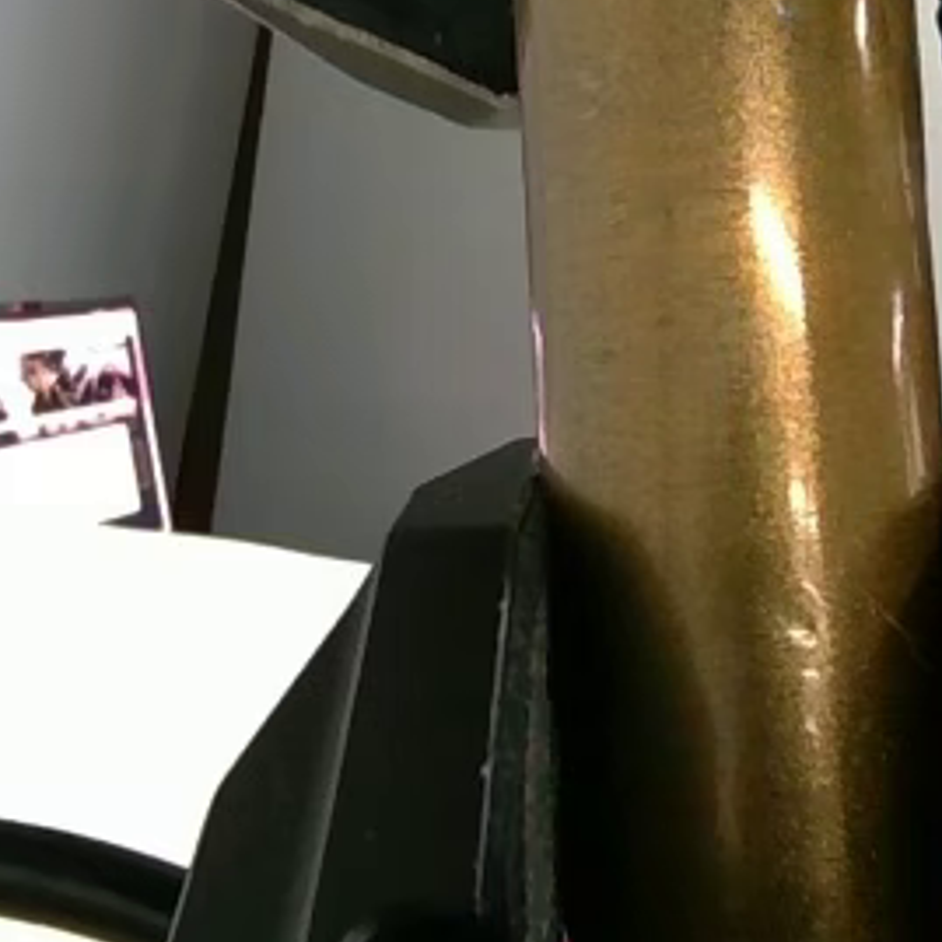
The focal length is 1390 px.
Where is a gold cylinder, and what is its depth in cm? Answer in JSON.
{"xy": [768, 817], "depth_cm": 7.5}
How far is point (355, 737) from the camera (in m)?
0.065
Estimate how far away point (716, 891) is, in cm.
7.5
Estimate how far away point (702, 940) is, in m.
0.075
